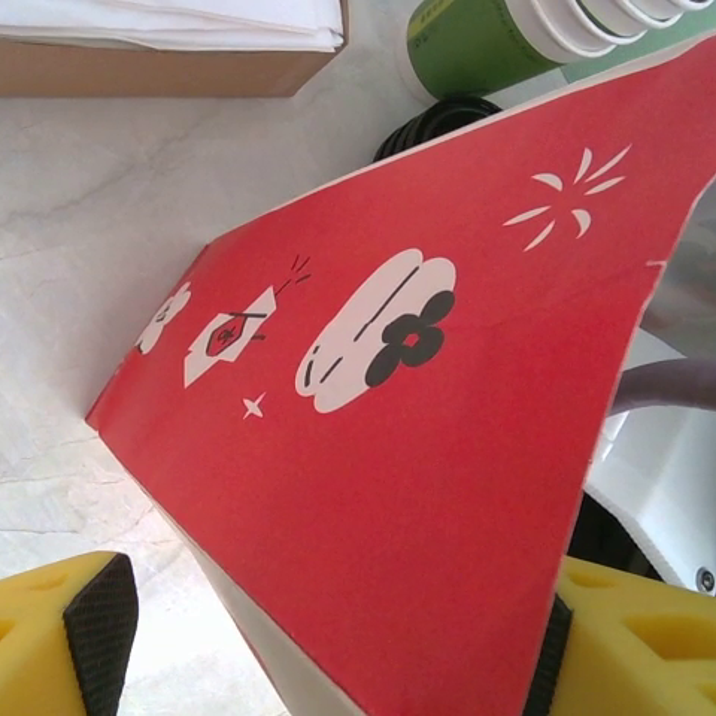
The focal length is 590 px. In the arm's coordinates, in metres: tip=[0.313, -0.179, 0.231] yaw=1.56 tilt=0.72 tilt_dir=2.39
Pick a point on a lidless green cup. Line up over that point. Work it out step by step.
Lidless green cup: pixel (466, 45)
Where the gripper would land: (85, 459)
Gap right in the picture ≈ 0.184 m
Gap up in the picture ≈ 0.220 m
Picture right, in the arm's axes = (cos(yaw), sin(yaw)) = (cos(1.56), sin(1.56)) = (0.011, 1.000)
Picture up, in the arm's axes = (-sin(yaw), cos(yaw)) = (-1.000, 0.011)
Move = gap right × picture right + gap up × picture up = 0.184 × (0.011, 1.000) + 0.220 × (-1.000, 0.011) = (-0.218, 0.186) m
Goal = tip + move = (0.313, -0.179) + (-0.218, 0.186) = (0.095, 0.007) m
Distance to move = √((-0.218)² + 0.186²) = 0.287 m
Lined up before the move (within 0.02 m)? 0.287 ≥ 0.02, so no
